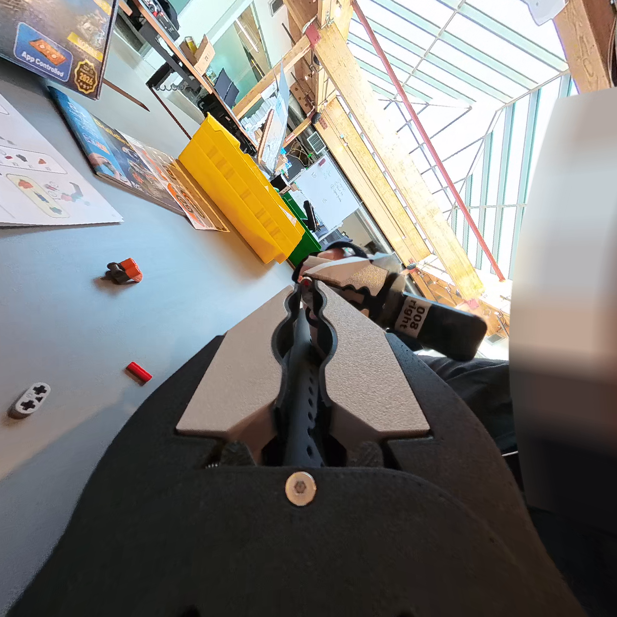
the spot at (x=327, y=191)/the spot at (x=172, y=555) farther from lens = the spot at (x=327, y=191)
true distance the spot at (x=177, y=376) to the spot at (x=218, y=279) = 28.2 centimeters
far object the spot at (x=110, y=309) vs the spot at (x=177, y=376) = the spot at (x=110, y=309)
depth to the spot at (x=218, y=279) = 34.4 centimeters
